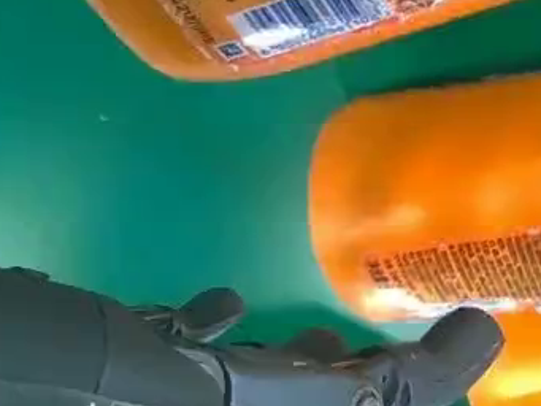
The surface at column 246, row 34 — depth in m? about 0.15 m
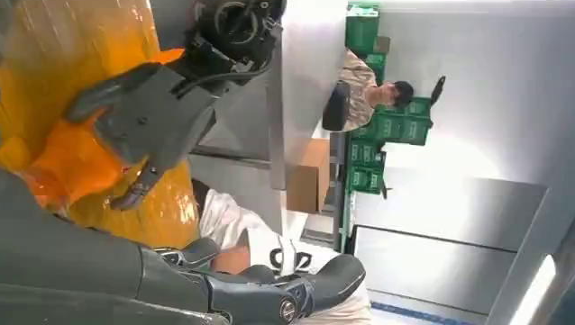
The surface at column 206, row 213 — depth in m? about 1.09 m
